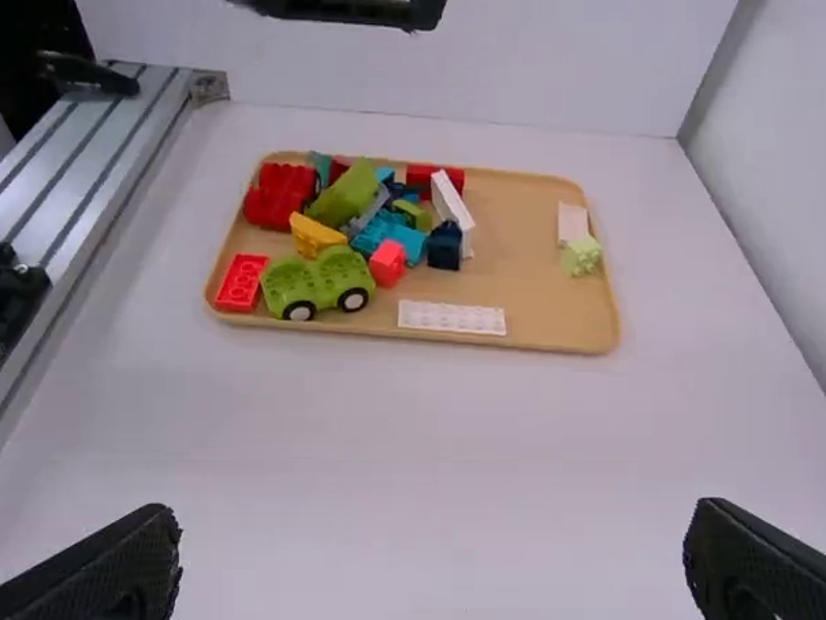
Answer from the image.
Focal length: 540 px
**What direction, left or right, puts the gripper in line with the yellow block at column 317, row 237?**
Left.

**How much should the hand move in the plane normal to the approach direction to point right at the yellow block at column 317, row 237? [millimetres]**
Left 109 mm, then down 64 mm.

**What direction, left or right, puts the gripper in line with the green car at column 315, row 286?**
Left.

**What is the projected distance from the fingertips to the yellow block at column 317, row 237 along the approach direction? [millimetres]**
419 mm.

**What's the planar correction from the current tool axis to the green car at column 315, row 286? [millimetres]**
Left 104 mm, then down 93 mm.

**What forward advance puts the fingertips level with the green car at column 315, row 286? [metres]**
0.366 m.

